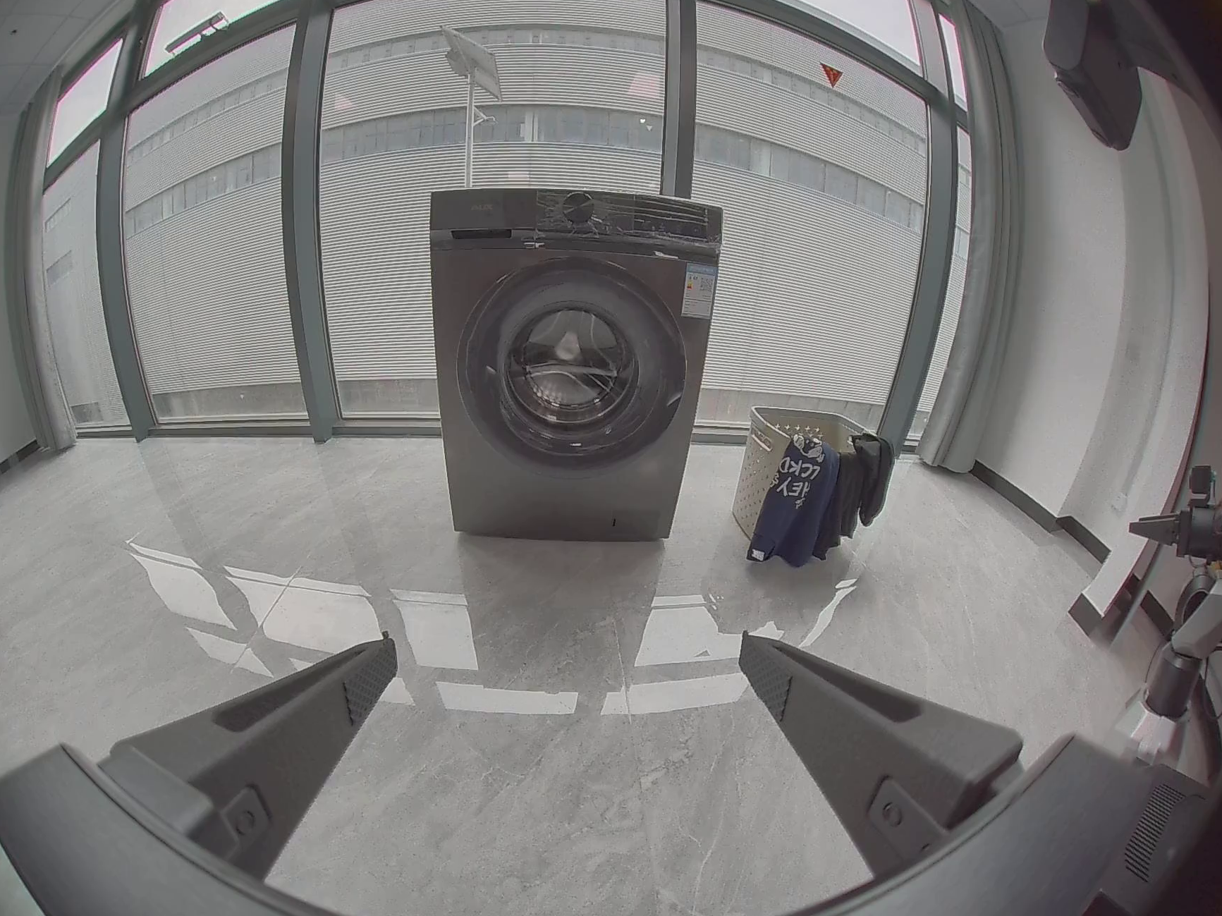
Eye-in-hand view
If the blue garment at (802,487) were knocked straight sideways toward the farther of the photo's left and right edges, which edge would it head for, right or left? left
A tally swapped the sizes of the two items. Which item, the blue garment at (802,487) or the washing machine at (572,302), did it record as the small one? the washing machine
